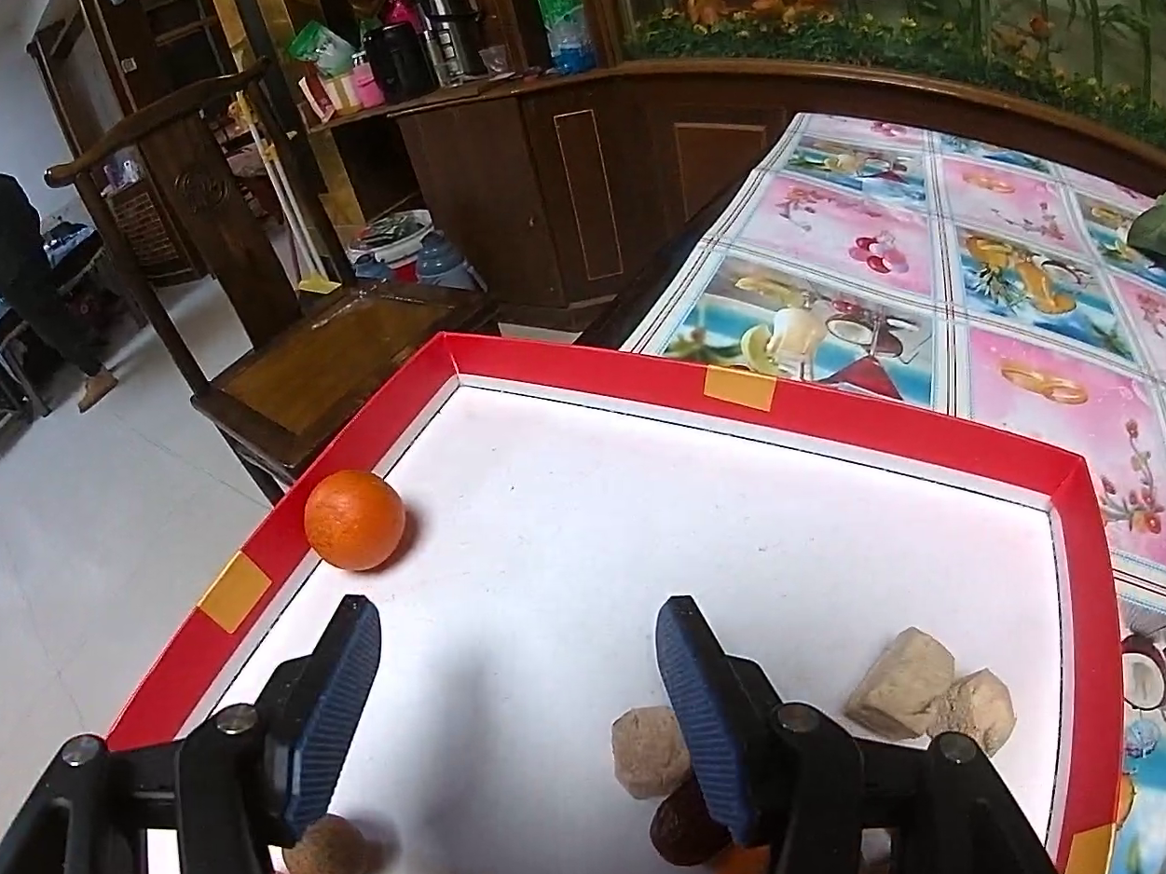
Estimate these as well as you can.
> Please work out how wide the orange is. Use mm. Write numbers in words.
Thirty-five millimetres
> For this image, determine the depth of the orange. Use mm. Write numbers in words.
One hundred seventy-eight millimetres
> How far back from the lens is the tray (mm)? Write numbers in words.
One hundred ninety-four millimetres
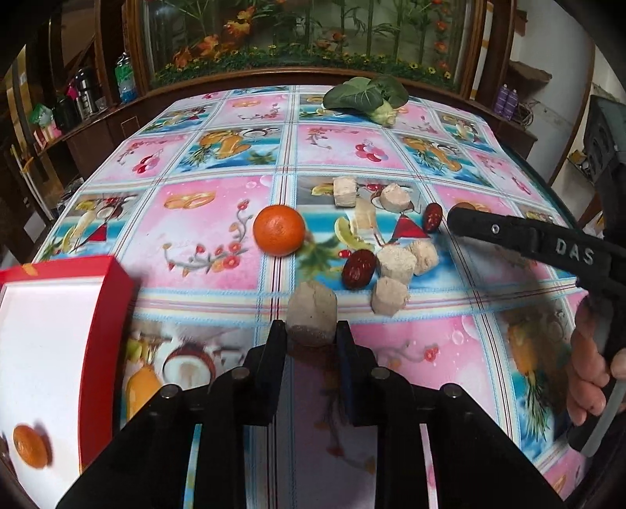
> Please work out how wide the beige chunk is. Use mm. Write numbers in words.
Twenty-five millimetres
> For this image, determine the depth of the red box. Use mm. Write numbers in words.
One hundred six millimetres
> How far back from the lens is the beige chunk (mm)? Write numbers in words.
One hundred fourteen millimetres
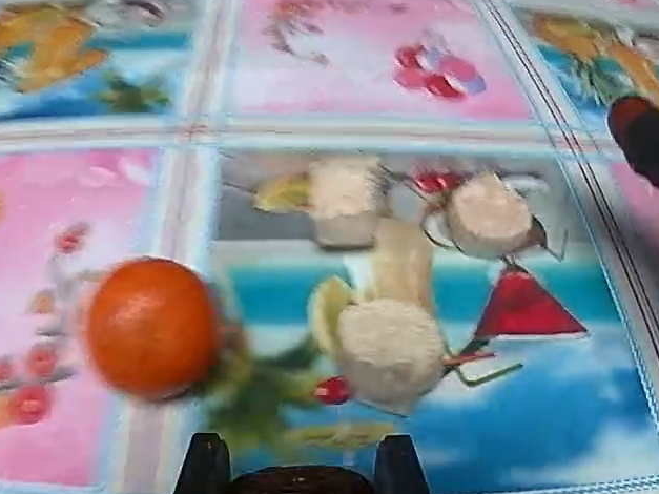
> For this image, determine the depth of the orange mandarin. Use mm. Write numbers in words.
One hundred forty-two millimetres
